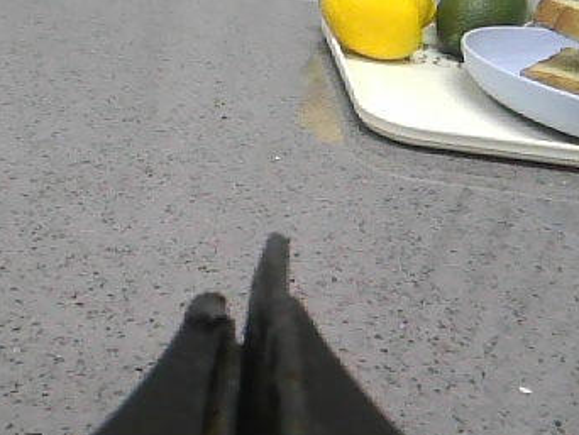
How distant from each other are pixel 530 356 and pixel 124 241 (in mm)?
152

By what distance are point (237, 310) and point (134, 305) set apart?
3.5 centimetres

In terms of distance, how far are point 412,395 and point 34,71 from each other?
1.006ft

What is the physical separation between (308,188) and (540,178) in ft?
0.467

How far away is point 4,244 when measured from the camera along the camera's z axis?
297 millimetres

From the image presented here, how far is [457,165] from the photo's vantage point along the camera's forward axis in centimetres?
44.8

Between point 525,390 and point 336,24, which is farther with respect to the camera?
point 336,24

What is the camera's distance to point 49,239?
1.005 ft

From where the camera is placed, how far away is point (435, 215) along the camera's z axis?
383 mm

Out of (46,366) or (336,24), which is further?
(336,24)

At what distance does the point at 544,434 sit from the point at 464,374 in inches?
1.19

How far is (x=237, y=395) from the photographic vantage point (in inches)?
4.27

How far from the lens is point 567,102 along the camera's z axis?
18.70 inches

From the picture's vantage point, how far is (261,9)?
0.706m

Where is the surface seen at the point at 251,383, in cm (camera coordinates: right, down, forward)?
(-0.5, 2.1, 10.8)

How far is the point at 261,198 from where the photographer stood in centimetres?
36.7

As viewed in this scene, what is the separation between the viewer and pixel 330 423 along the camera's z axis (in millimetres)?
84

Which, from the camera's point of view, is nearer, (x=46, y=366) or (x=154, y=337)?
(x=46, y=366)

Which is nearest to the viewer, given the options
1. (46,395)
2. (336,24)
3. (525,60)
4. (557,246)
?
(46,395)

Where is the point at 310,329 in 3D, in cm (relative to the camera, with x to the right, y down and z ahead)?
(0.3, 1.4, 10.7)

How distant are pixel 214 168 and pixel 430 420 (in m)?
0.176

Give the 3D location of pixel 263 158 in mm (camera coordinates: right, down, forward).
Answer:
(-13, -29, 408)

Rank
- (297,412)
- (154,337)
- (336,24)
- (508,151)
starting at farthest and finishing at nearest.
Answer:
(336,24)
(508,151)
(154,337)
(297,412)
